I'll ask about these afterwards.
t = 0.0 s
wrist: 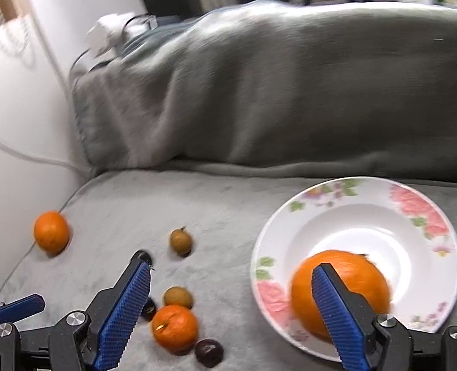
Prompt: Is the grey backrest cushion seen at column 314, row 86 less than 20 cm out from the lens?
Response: nope

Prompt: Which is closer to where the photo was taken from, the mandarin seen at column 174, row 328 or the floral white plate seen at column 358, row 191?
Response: mandarin

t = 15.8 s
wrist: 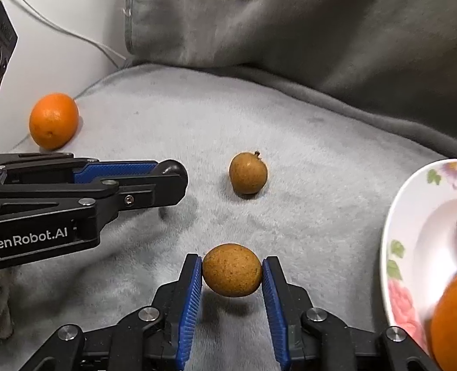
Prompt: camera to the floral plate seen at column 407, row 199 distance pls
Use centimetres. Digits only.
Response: 13.3

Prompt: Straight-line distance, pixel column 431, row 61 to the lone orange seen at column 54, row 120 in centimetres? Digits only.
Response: 36.9

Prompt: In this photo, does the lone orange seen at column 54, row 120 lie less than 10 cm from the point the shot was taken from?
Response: nope

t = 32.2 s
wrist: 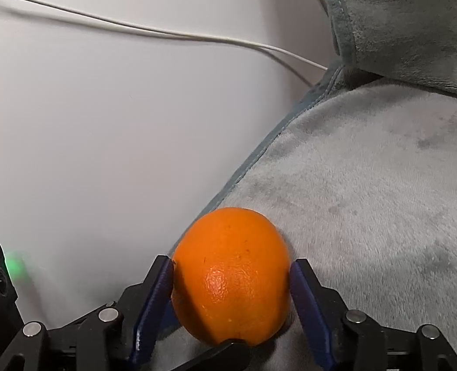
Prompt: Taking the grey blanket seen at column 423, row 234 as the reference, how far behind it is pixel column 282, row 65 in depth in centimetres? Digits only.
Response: 7.7

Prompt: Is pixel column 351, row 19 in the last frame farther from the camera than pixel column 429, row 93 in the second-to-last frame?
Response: nope

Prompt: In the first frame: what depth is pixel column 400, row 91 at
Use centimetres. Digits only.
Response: 21.4

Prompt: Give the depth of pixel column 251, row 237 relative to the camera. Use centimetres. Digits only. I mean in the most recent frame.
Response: 12.1

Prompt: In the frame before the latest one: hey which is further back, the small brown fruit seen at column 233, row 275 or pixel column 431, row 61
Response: pixel column 431, row 61

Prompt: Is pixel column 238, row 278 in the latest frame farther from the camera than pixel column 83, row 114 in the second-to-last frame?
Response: nope

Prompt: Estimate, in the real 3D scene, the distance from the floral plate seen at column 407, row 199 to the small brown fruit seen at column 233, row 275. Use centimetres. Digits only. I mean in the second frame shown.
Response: 11.1

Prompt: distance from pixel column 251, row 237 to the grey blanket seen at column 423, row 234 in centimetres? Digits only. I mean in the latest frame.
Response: 9.8

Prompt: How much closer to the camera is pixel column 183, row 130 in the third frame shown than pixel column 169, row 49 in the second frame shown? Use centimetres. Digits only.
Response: 15.9

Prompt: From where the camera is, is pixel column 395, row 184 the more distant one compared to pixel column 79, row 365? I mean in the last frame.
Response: yep

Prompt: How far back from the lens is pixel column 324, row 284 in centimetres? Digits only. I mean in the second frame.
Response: 13.5

